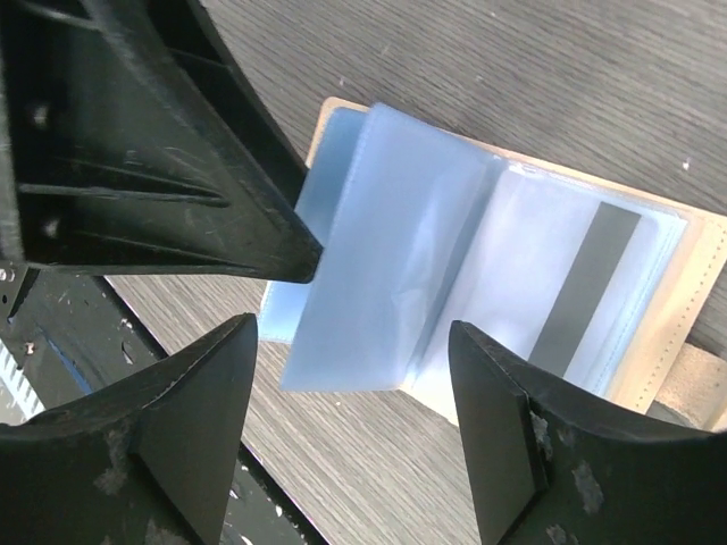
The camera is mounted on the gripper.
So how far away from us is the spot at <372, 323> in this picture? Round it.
0.17m.

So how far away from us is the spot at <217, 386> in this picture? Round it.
0.11m.

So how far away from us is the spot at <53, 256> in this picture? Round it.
0.13m.

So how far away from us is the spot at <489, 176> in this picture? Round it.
0.18m.

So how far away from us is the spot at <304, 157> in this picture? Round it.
0.23m.

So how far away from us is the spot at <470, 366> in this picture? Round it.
0.12m.

